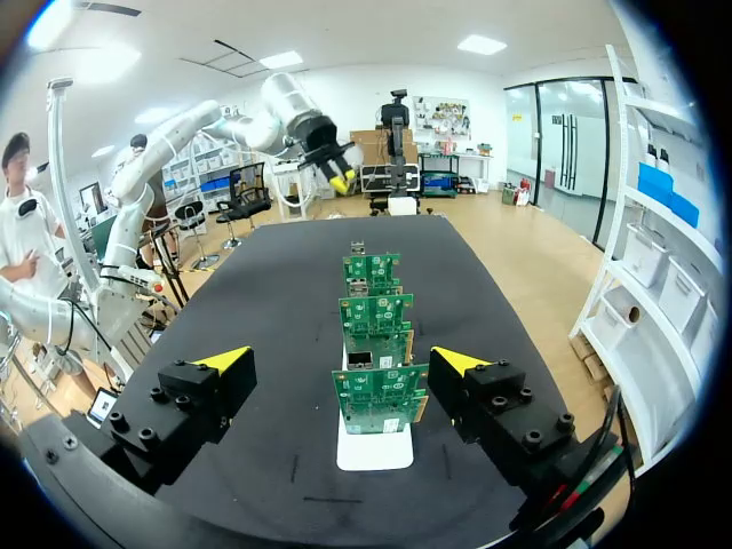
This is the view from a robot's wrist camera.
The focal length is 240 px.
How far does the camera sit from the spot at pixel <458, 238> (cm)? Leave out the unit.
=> 62.5
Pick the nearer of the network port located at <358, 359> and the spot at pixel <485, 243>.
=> network port located at <358, 359>
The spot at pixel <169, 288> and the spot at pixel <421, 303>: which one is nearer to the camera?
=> spot at pixel <421, 303>
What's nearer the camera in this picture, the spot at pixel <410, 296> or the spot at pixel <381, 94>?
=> spot at pixel <410, 296>
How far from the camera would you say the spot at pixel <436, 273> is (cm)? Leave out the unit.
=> 48.9
